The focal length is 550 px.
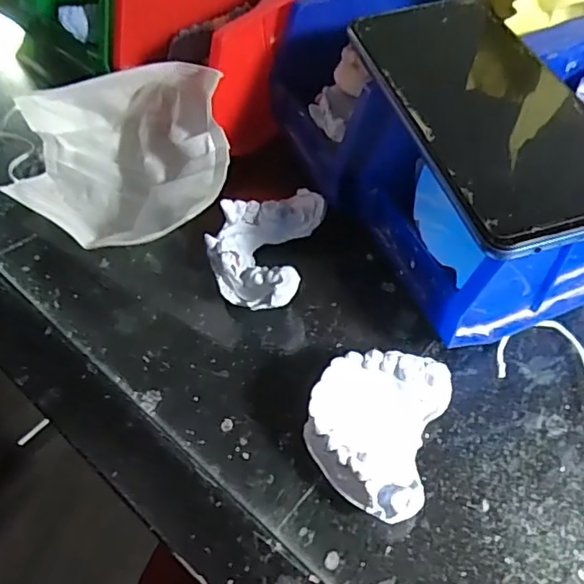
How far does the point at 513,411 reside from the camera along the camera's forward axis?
0.256 meters

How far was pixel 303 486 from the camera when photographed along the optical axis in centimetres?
24.4

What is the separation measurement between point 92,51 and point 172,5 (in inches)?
2.47

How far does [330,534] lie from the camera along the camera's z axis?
0.230 metres

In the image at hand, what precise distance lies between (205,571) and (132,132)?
0.848 ft

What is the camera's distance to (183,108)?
0.311 metres

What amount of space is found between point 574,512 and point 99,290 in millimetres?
261

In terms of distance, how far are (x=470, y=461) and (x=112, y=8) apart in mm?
334

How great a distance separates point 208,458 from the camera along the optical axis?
0.254m

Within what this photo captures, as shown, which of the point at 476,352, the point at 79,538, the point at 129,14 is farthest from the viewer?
the point at 79,538

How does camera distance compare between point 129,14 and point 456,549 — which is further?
point 129,14

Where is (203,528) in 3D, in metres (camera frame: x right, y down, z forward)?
(-0.038, 0.101, 0.236)

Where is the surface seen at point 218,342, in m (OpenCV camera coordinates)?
(-0.039, 0.026, 0.290)

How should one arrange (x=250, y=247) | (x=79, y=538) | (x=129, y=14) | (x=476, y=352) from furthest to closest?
1. (x=79, y=538)
2. (x=129, y=14)
3. (x=250, y=247)
4. (x=476, y=352)

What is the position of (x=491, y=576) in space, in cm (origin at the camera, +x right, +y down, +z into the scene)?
(7.9, 11.3, 22.0)

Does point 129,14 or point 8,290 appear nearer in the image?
point 8,290

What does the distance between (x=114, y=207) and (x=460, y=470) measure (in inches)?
9.75

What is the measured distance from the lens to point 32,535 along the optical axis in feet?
3.308

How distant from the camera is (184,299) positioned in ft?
1.009

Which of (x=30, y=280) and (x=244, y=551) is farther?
(x=30, y=280)

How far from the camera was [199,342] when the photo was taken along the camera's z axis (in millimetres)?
291

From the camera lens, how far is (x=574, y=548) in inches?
8.81

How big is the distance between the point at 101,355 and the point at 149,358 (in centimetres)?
2.7
